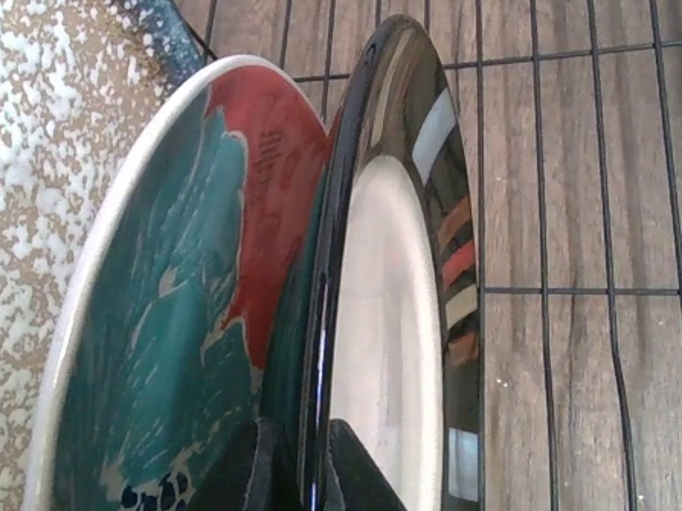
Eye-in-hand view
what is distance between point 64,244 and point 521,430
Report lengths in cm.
20.3
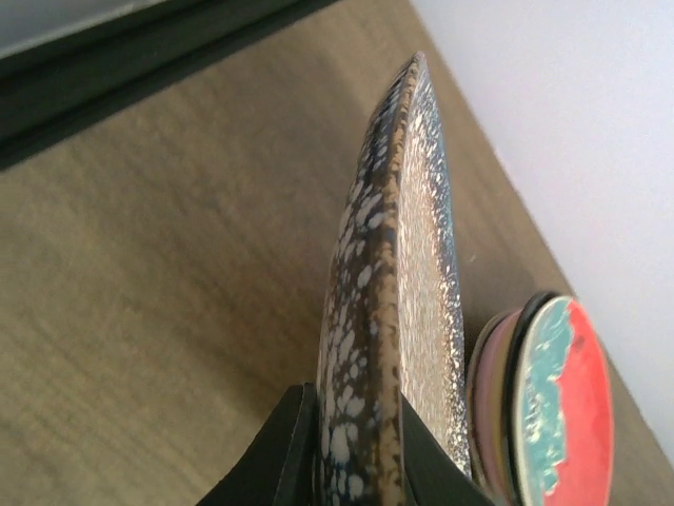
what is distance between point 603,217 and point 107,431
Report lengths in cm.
57.5
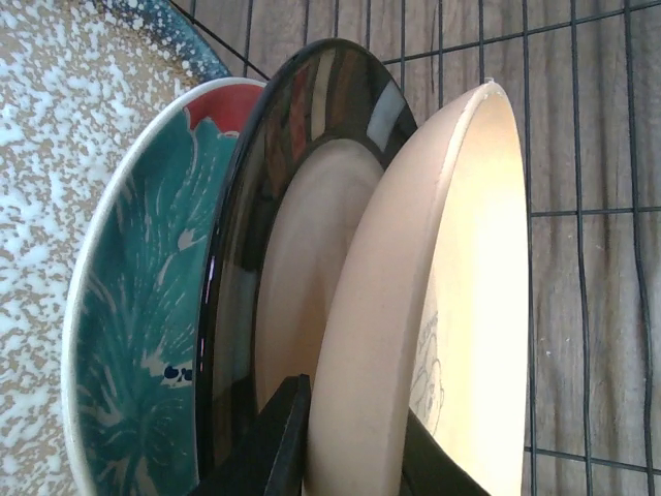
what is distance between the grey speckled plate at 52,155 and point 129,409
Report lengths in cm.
10.6
